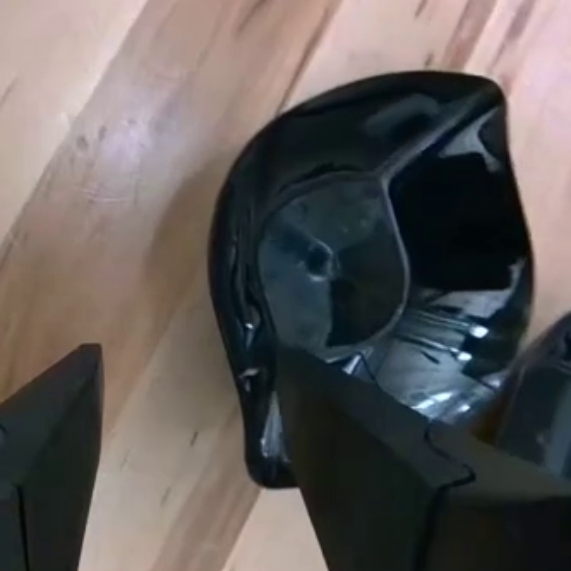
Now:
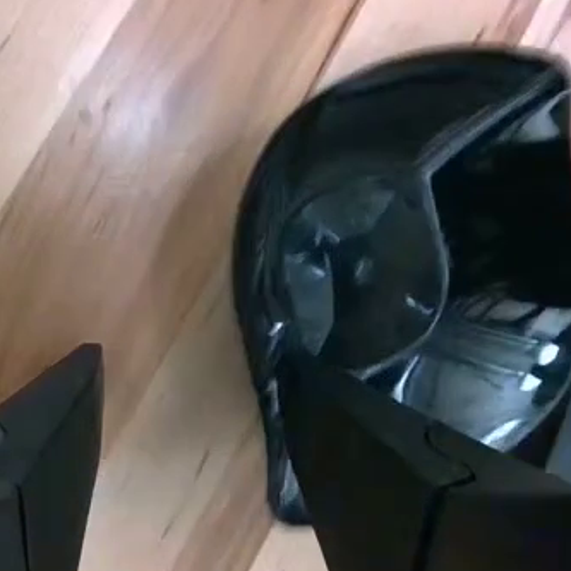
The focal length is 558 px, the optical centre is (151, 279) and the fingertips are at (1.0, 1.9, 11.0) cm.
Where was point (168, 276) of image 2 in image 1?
[158, 277]
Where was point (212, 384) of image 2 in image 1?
[199, 369]
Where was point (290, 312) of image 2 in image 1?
[266, 306]
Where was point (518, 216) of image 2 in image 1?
[459, 216]
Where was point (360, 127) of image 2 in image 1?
[322, 142]
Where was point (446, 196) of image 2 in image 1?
[402, 201]
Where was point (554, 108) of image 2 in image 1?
[488, 123]
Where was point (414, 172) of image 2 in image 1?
[373, 181]
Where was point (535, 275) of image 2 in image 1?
[478, 267]
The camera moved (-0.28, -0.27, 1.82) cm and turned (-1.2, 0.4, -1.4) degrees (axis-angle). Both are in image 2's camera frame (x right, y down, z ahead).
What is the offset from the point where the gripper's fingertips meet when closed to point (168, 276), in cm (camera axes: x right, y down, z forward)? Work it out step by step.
Match in image 1: (158, 277)
Lens distortion: small
Corrected for the turn = (158, 277) rotated by (1.2, -0.4, 1.4) degrees = (154, 265)
Shift in x = 154 − 168 = -14 px
Pixels from centre = 154 − 151 = 3 px
Depth = (focal length × move right − pixels from centre × move ahead) / shift = (558 × (-0.28) − 3 × 1.82) / (-14) = (-156.24 − 5.46) / (-14) = -161.7 / (-14) = 11.5 cm
Right of the camera = (x − centre x) × depth / focal length = (168 − 151) × 11.5 / 558 = 0.4 cm
Down from the camera = (y − centre y) × depth / focal length = (276 − 279) × 11.5 / 558 = -0.1 cm
Offset = (right, down, depth) − fingertips = (0.4, -0.1, 11.5) − (1.0, 1.9, 11.0) = (-0.6, -2.0, 0.5) cm
Between the fingers? maybe
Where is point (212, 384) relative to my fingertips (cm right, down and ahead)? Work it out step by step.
Match in image 1: (199, 369)
Lens distortion: small
Corrected for the turn = (199, 369) rotated by (1.2, -0.4, 1.4) degrees = (193, 358)
Shift in y = 358 − 384 = -26 px
Pixels from centre = 358 − 279 = 79 px
Depth = (focal length × move down − pixels from centre × move ahead) / shift = (558 × (-0.27) − 79 × 1.82) / (-26) = (-150.66 − 143.78) / (-26) = -294.44 / (-26) = 11.3 cm
Right of the camera = (x − centre x) × depth / focal length = (212 − 151) × 11.3 / 558 = 1.2 cm
Down from the camera = (y − centre y) × depth / focal length = (384 − 279) × 11.3 / 558 = 2.1 cm
Offset = (right, down, depth) − fingertips = (1.2, 2.1, 11.3) − (1.0, 1.9, 11.0) = (0.2, 0.2, 0.3) cm
Between the fingers? yes
